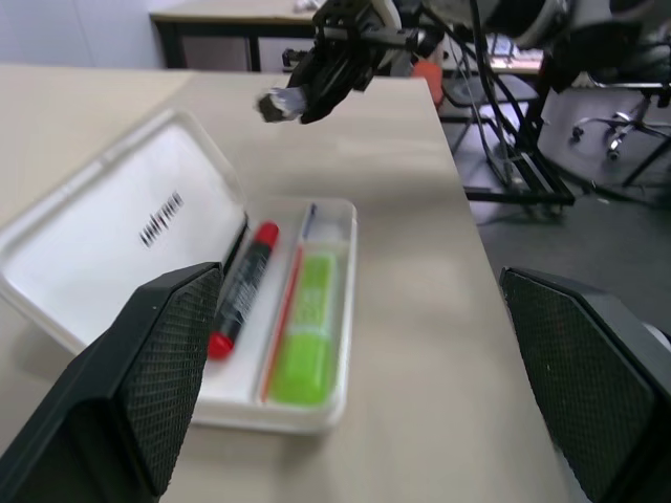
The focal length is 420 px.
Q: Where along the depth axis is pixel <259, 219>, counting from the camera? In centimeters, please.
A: 32.9 cm
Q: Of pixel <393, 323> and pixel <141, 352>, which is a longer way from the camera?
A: Pixel <393, 323>
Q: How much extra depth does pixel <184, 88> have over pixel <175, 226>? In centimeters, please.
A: 38.3 cm
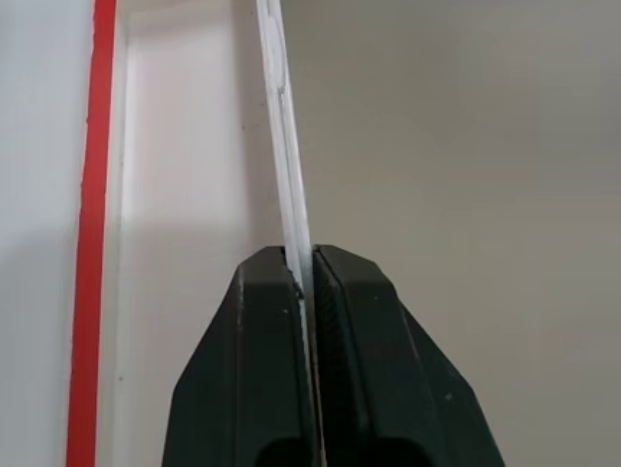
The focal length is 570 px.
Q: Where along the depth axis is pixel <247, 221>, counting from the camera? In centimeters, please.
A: 11.7 cm
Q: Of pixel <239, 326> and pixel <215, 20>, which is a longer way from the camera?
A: Pixel <215, 20>
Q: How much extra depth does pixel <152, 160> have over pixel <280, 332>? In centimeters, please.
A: 5.6 cm
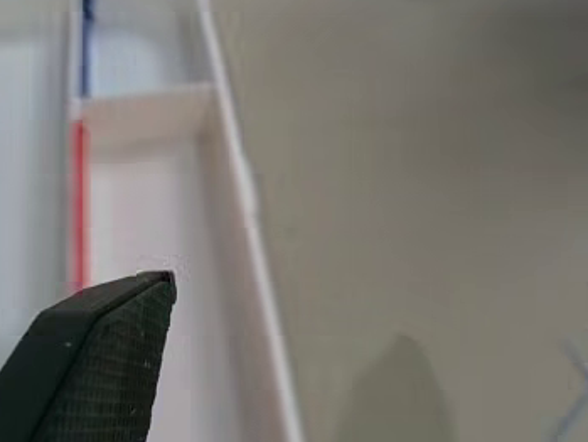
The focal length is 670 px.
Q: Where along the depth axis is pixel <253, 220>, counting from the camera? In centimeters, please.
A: 16.8 cm
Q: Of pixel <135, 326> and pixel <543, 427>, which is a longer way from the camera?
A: Pixel <543, 427>
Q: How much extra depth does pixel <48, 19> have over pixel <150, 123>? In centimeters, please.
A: 3.8 cm
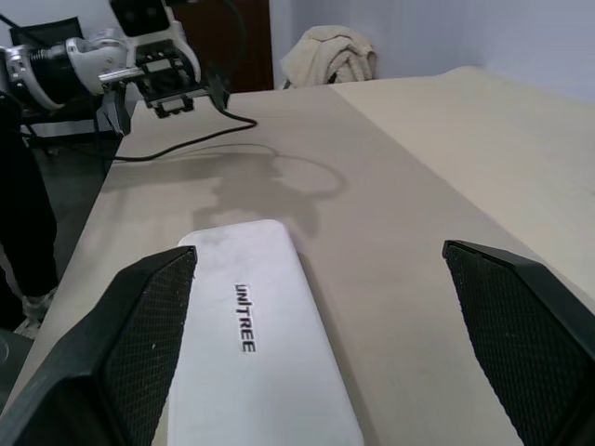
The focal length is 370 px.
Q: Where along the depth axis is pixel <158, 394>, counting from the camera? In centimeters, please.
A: 7.2 cm
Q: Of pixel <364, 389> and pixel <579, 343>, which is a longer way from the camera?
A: Pixel <364, 389>
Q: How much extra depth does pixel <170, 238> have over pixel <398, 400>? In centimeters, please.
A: 13.5 cm
